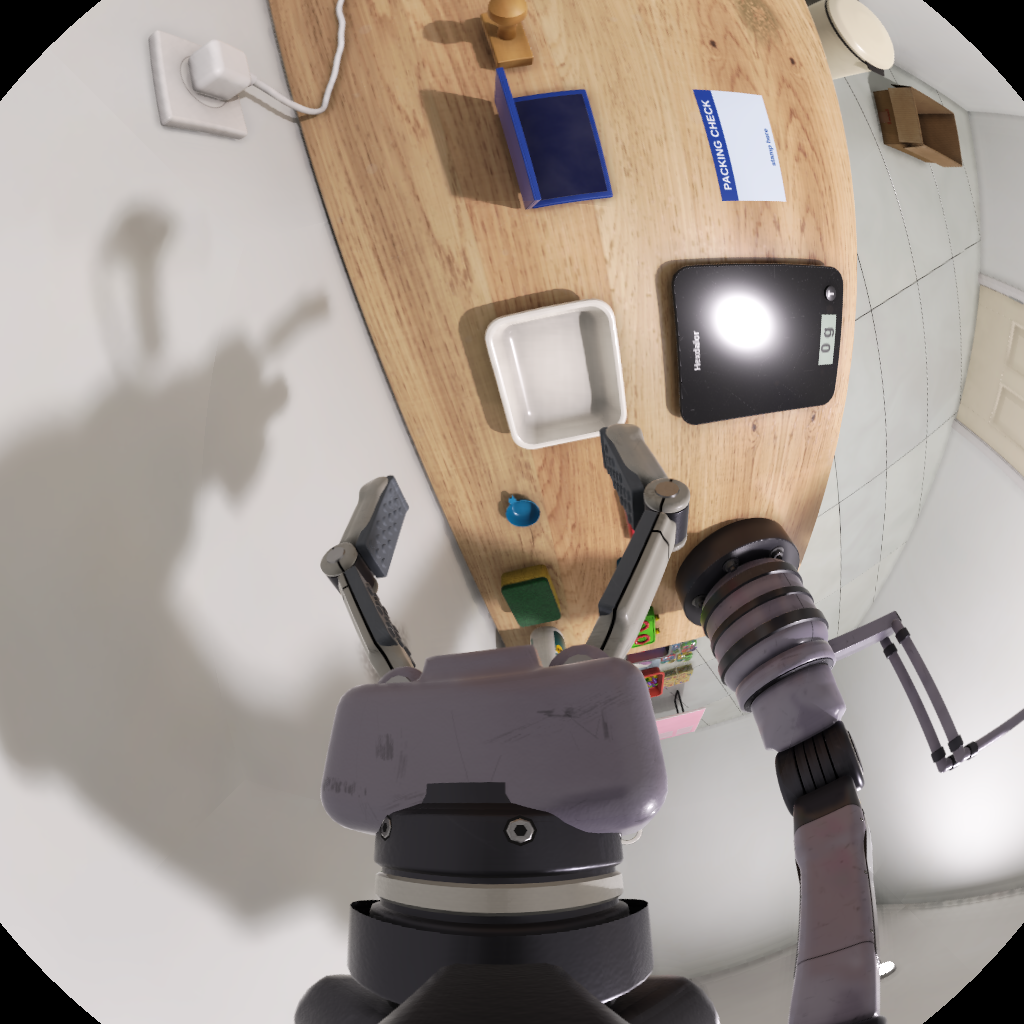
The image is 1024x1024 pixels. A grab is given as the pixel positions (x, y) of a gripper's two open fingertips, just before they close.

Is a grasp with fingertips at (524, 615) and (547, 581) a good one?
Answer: No

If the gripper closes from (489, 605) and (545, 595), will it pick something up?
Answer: No

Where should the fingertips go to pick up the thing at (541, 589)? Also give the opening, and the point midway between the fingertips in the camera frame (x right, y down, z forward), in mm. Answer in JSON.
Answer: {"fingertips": [[498, 589], [556, 571]], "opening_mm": 87, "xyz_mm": [21, 95, 545]}

